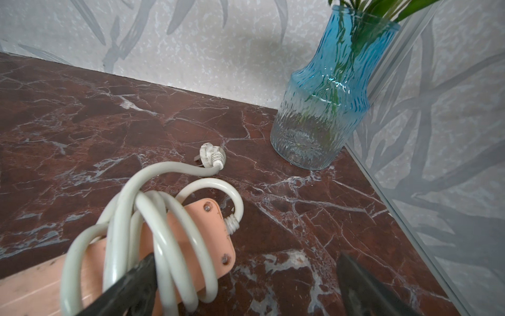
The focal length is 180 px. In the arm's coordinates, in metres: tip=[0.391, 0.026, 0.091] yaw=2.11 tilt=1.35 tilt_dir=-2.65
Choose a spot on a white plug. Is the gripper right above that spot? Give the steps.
White plug: pixel (211, 157)
Where the gripper would land: (226, 306)
Gap right in the image ≈ -0.037 m
Gap up in the image ≈ 0.127 m
Image right, in the arm's axes = (cos(yaw), sin(yaw)) = (cos(2.11), sin(2.11)) = (-0.513, 0.858)
Image up, in the arm's axes = (-sin(yaw), cos(yaw)) = (-0.858, -0.513)
Move = gap right * image right + gap up * image up = -0.037 * (-0.513, 0.858) + 0.127 * (-0.858, -0.513) = (-0.090, -0.097) m
Goal = tip + move = (0.391, 0.026) + (-0.090, -0.097) = (0.301, -0.071) m
Distance to move = sqrt((-0.090)^2 + (-0.097)^2) = 0.132 m
Lined up (within 0.02 m)? 0.132 >= 0.02, so no
